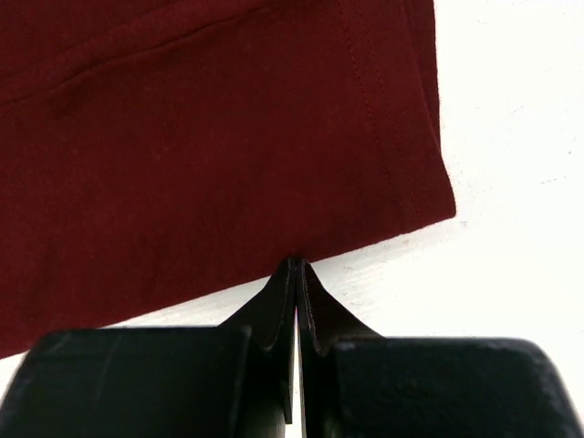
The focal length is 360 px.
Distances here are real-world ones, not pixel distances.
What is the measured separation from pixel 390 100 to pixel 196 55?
7.2 centimetres

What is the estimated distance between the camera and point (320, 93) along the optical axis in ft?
0.431

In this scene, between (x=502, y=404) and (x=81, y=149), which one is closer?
(x=502, y=404)

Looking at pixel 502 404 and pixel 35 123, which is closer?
pixel 502 404

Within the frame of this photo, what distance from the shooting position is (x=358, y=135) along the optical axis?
13.8 cm

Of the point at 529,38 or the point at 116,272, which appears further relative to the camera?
the point at 116,272

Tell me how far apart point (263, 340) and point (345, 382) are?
0.041 metres

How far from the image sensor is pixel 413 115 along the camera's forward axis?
0.136 metres

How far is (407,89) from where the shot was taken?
0.133 meters

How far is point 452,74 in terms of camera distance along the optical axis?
13.4 centimetres

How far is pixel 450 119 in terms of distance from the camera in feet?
0.464

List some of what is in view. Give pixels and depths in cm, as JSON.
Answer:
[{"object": "maroon t-shirt", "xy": [183, 137], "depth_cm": 13.5}]

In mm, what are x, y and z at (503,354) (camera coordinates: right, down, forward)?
(19, 12, 32)

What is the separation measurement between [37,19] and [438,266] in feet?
0.599

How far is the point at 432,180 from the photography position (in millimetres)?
145

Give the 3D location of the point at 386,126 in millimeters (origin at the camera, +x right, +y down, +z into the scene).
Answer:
(33, -38, 137)

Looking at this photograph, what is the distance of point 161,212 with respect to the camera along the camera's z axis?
0.473 ft

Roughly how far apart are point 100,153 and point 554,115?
0.181 metres
